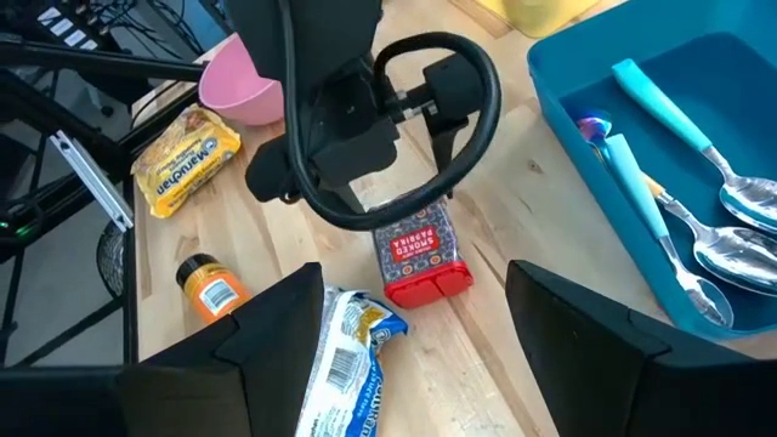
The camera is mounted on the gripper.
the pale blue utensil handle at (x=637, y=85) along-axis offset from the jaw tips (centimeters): 25.7
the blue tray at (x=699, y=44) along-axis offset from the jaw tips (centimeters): 28.0
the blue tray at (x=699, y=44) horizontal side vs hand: right
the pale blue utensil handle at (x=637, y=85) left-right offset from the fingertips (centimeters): right by 20.2
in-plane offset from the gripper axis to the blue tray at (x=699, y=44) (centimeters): right by 26.3, then up by 7.6
